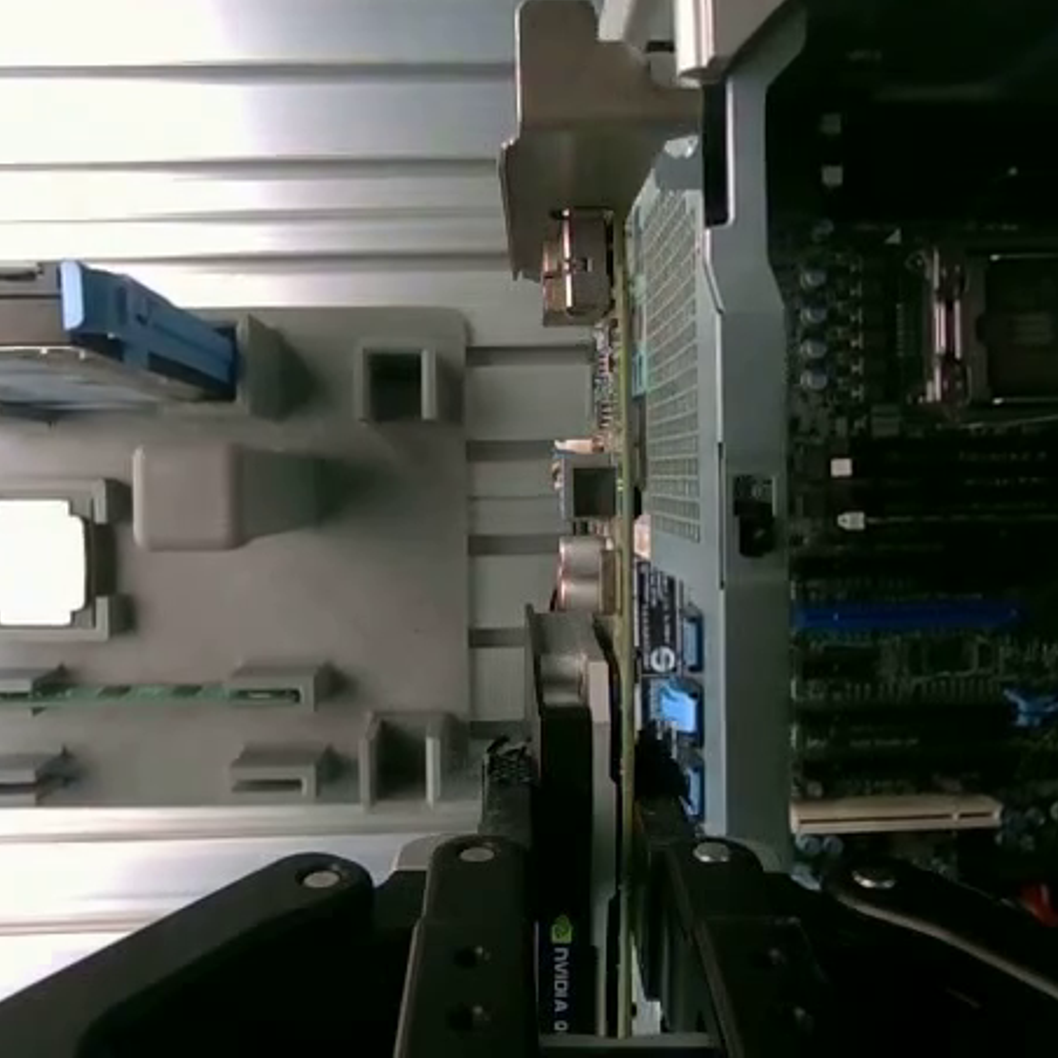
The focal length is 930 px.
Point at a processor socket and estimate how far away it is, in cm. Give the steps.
Pixel: (1031, 319)
Opposite edges: (1028, 239), (1031, 406)
Span in the image = sqrt((1031 - 1028)^2 + (406 - 239)^2) = 167 px
Physical span: about 6.8 cm
Distance = focal length * physical span / span in the image = 930 * 6.8 / 167 = 37.9 cm
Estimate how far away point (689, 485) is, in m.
0.263
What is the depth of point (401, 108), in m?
0.386
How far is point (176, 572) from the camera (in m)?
0.383
